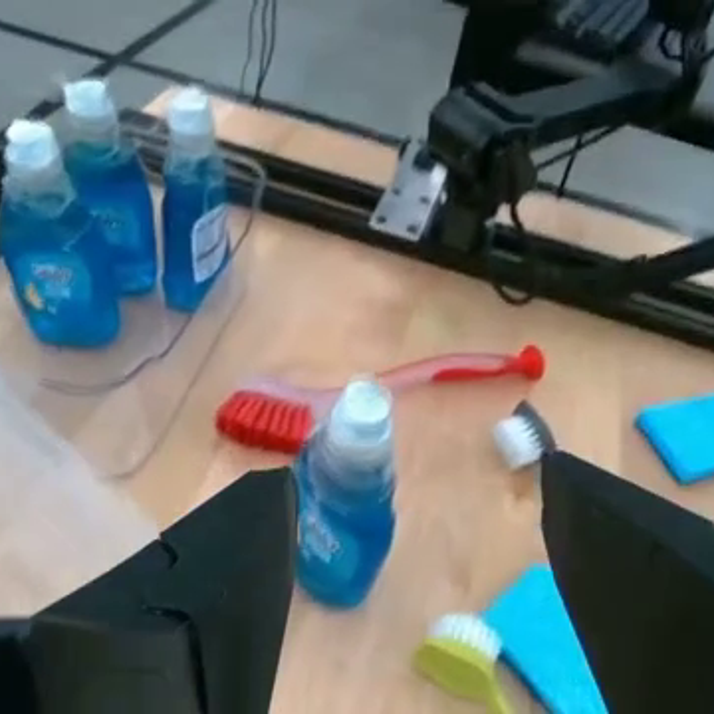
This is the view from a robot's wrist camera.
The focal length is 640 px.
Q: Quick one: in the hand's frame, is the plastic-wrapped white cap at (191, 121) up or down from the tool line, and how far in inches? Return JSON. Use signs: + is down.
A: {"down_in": -2.4}
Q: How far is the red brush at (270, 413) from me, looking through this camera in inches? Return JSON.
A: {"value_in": 17.4}
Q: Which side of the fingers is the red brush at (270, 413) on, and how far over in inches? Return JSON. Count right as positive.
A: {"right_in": -2.6}
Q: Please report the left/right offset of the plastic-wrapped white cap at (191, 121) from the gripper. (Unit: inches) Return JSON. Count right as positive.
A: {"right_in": -4.7}
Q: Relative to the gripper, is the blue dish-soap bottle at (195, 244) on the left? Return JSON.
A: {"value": true}
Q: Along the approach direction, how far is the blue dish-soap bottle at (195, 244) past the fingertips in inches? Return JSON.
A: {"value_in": 15.3}
